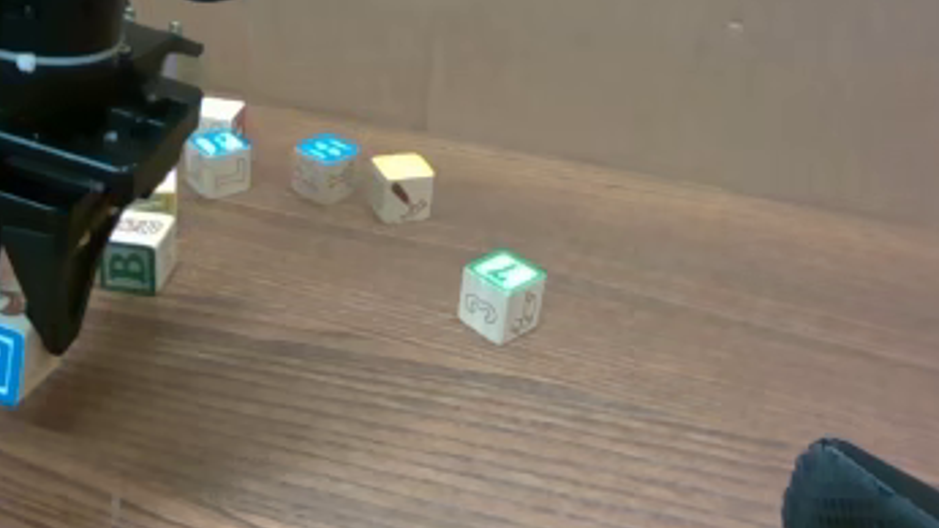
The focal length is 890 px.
**Question:** Reading the scene right to left like a line of text, which comes first, the wooden cube at x=322, y=178 or the teal-faced cube at x=140, y=257?
1. the wooden cube 2. the teal-faced cube
**Answer:** 1

**Question:** From the camera's view, to catch the teal-faced cube at x=140, y=257 before it topples sideways into the wooden cube at x=322, y=178, put the support on its left or right side?
1. left 2. right
**Answer:** 2

